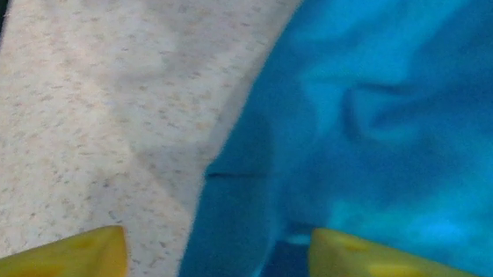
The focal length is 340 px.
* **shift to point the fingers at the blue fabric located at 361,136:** right: 51 millimeters, then up: 13 millimeters
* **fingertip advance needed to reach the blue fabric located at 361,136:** 38 millimeters
